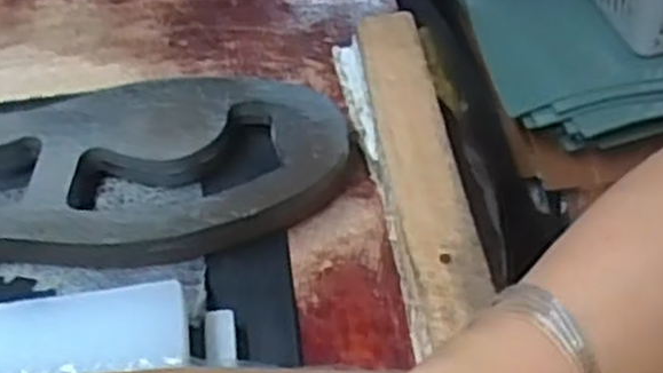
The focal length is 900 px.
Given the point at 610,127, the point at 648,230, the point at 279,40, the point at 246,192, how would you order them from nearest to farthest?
the point at 648,230 → the point at 246,192 → the point at 279,40 → the point at 610,127

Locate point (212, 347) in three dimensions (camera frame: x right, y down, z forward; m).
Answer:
(-0.051, 0.069, 0.384)

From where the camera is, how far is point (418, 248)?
42.2 cm

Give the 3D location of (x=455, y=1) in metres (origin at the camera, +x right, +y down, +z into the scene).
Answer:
(0.149, -0.222, 1.086)

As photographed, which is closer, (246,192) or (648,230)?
(648,230)

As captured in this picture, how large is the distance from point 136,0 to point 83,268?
0.225 m

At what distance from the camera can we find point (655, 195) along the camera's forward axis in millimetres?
323

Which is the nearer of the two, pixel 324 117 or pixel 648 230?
pixel 648 230

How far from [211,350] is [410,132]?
16.6cm

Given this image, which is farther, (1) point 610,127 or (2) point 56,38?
(1) point 610,127

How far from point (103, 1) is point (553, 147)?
0.475 metres

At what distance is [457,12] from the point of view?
108.8 cm

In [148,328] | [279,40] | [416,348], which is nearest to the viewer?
[148,328]

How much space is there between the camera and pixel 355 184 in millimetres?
473

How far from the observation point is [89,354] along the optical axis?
1.150 feet

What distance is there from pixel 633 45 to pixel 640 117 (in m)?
0.109

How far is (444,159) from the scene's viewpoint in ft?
1.520

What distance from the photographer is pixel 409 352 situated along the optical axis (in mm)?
404

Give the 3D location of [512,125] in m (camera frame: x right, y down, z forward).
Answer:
(0.178, -0.060, 0.879)

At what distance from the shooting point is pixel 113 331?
35.8 cm

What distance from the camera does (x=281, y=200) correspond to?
0.433m

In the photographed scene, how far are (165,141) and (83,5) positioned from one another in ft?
0.581

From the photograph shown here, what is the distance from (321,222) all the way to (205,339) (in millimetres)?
97
